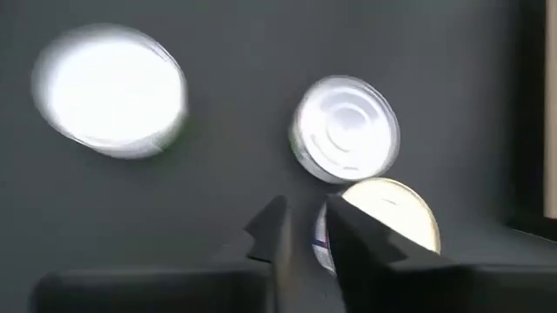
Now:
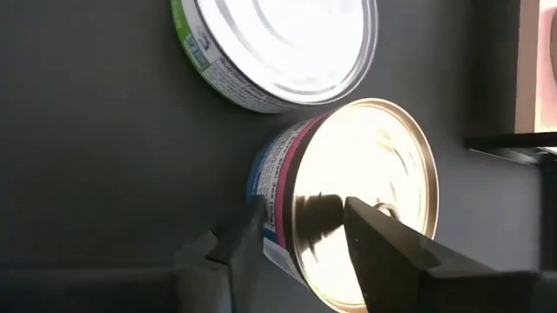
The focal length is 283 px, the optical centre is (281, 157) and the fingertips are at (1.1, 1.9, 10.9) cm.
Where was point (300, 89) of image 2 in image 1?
[349, 173]
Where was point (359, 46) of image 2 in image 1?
[387, 152]
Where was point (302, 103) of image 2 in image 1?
[347, 179]
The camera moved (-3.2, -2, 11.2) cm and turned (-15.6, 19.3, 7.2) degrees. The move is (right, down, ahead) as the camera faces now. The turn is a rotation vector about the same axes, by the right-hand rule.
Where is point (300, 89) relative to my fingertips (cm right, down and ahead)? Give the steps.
Match in image 1: (349, 173)
Lens distortion: small
With the camera's turn undone = (349, 173) rotated by (15.6, -19.3, -7.2) degrees = (249, 92)
Disparity in x = 249 - 300 = -51 px
Pixels from centre = 249 - 281 = -32 px
Depth = (focal length * move right - pixels from centre * move ahead) / disparity = (283 * (-3.2) - (-32) * 11.2) / (-51) = (-905.6 - (-358.4)) / (-51) = -547.2 / (-51) = 10.7 cm
Right of the camera = (x - centre x) * depth / focal length = (300 - 281) * 10.7 / 283 = 0.7 cm
Down from the camera = (y - centre y) * depth / focal length = (89 - 157) * 10.7 / 283 = -2.6 cm
From the fingertips = (right, down, depth) - fingertips = (0.7, -2.6, 10.7) - (1.1, 1.9, 10.9) = (-0.4, -4.5, -0.2) cm
Would the fingertips close on that exact spot? no
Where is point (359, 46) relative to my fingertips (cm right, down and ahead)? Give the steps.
Match in image 1: (387, 152)
Lens distortion: small
With the camera's turn undone = (387, 152) rotated by (15.6, -19.3, -7.2) degrees = (283, 68)
Disparity in x = 283 - 359 = -76 px
Pixels from centre = 283 - 281 = 2 px
Depth = (focal length * move right - pixels from centre * move ahead) / disparity = (283 * (-3.2) - 2 * 11.2) / (-76) = (-905.6 - 22.4) / (-76) = -928 / (-76) = 12.2 cm
Right of the camera = (x - centre x) * depth / focal length = (359 - 281) * 12.2 / 283 = 3.4 cm
Down from the camera = (y - centre y) * depth / focal length = (46 - 157) * 12.2 / 283 = -4.8 cm
From the fingertips = (right, down, depth) - fingertips = (3.4, -4.8, 12.2) - (1.1, 1.9, 10.9) = (2.3, -6.7, 1.3) cm
Would the fingertips close on that exact spot? no
